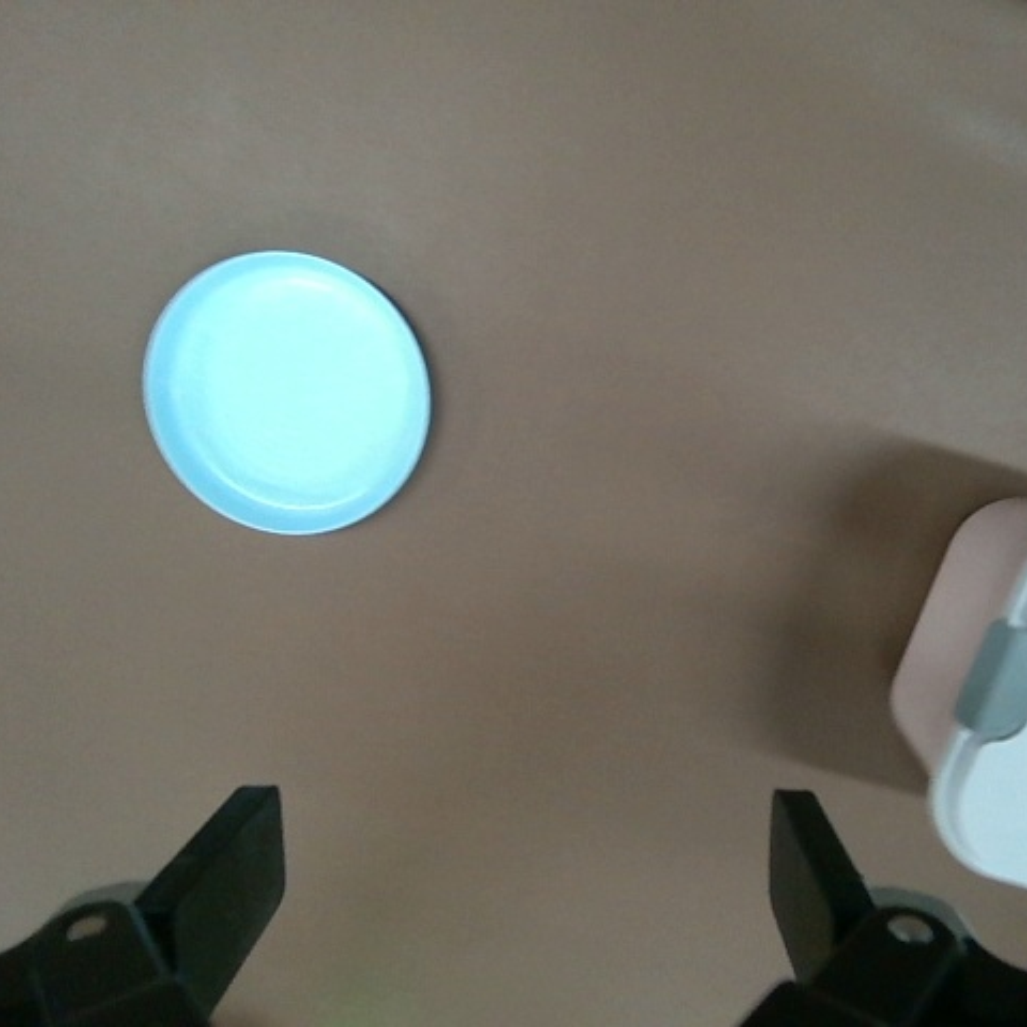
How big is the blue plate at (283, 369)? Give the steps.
Actual span ≈ 18.7 cm
Edge pixels: (144, 393), (428, 393)
Span in pixels = 428 − 144 = 284 px
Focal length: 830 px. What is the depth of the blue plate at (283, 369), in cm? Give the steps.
Depth = focal length × actual span / span in pixels = 830 × 18.7 / 284 = 54.7 cm
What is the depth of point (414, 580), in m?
0.60
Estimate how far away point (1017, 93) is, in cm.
53.2
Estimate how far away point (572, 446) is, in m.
0.58
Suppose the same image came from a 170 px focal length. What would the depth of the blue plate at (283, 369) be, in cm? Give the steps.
Depth = focal length × actual span / span in pixels = 170 × 18.7 / 284 = 11.2 cm
